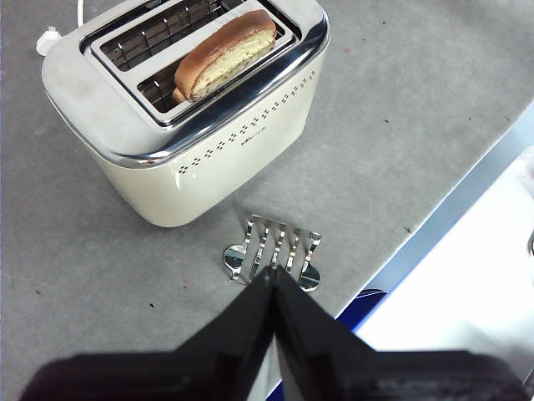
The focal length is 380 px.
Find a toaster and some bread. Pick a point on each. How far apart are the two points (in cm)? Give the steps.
Toaster: pixel (173, 158), depth ≈ 29.9 cm
Bread: pixel (247, 37), depth ≈ 30.5 cm
Gap across the image ≈ 11.4 cm
Depth gap = 30.5 - 29.9 = 0.6 cm
Straight-line distance = sqrt(gap across the image^2 + depth gap^2) = sqrt(11.4^2 + 0.6^2) = 11.4 cm
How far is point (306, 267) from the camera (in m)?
0.452
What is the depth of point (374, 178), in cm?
50.6
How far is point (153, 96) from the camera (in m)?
0.325
